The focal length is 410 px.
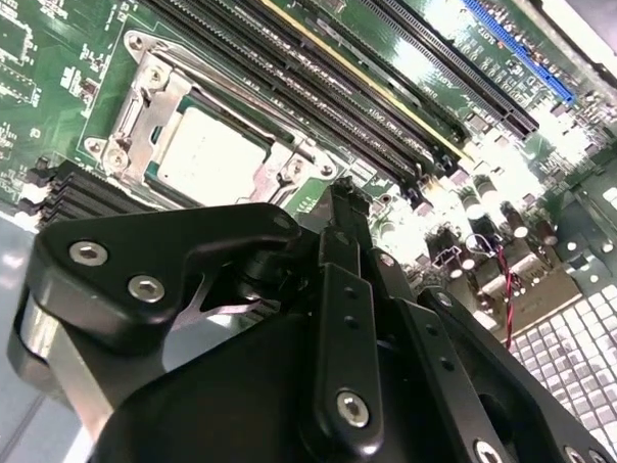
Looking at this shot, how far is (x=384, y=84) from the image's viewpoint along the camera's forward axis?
15.7 centimetres

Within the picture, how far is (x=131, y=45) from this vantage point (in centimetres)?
16.1

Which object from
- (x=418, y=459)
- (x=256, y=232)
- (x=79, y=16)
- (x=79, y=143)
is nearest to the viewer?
(x=418, y=459)

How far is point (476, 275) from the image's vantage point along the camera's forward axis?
21.2 centimetres

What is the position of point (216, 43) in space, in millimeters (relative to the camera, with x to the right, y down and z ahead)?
(-36, -72, 155)

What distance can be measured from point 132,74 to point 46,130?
0.06 meters

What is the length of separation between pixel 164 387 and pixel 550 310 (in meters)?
0.18

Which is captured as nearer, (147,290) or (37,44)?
(147,290)

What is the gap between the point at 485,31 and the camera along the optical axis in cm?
14.8

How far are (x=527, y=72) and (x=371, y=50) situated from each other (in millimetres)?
62

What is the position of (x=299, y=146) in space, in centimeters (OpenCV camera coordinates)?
(-0.4, -3.8, 17.9)

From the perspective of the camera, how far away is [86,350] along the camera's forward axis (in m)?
0.07

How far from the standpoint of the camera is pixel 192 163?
7.14 inches

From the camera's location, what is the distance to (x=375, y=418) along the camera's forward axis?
63 mm

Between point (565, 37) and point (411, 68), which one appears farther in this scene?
point (411, 68)

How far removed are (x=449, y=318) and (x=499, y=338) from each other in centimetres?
11.2

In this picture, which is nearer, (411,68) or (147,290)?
(147,290)

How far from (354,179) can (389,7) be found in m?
0.07

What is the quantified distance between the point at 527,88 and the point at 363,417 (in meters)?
0.15

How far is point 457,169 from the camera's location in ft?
0.54

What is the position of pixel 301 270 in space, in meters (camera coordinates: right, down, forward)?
(-0.002, 0.011, 0.112)

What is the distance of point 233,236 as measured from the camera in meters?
0.10

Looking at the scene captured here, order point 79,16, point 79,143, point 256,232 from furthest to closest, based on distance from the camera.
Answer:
point 79,143 > point 79,16 > point 256,232
